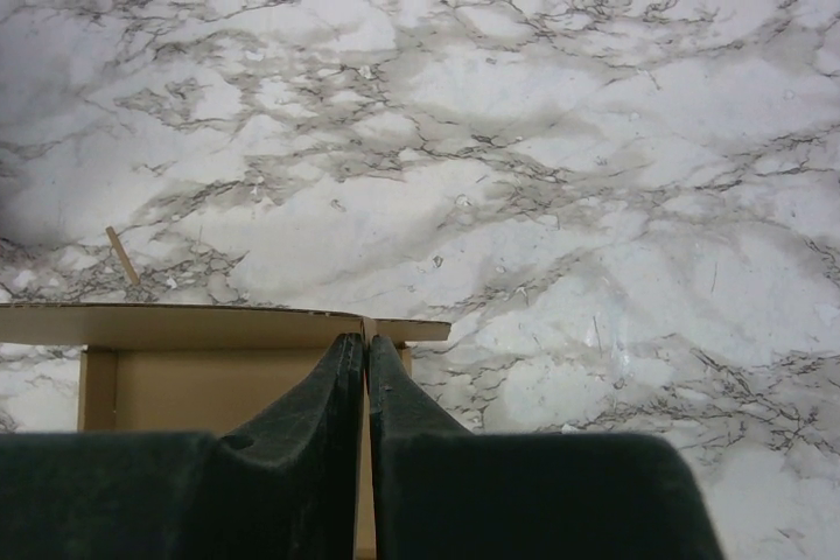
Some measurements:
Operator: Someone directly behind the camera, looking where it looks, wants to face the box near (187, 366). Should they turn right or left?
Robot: Left
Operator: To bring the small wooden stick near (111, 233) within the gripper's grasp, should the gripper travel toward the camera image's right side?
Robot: No
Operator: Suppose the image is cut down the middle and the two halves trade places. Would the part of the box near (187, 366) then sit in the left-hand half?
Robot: No
